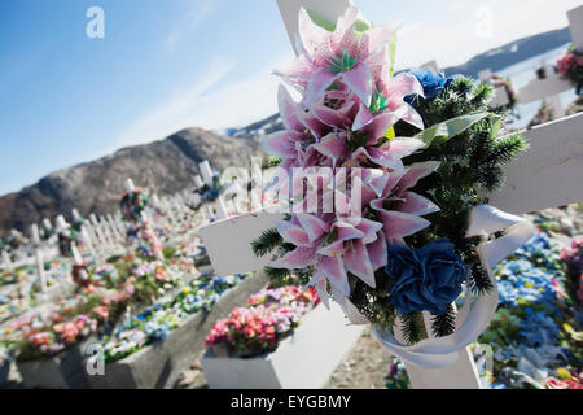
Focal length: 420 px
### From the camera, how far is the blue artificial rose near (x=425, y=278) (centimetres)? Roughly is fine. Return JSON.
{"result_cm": 53}

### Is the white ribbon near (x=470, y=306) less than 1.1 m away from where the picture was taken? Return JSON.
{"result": true}

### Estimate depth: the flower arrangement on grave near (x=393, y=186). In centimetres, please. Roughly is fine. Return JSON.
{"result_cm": 57}

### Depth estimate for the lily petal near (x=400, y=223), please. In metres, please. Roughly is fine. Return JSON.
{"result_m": 0.57}

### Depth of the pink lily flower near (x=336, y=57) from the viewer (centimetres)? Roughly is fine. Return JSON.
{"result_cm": 56}

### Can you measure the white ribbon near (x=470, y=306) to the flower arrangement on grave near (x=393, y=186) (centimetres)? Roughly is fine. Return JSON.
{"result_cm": 23}

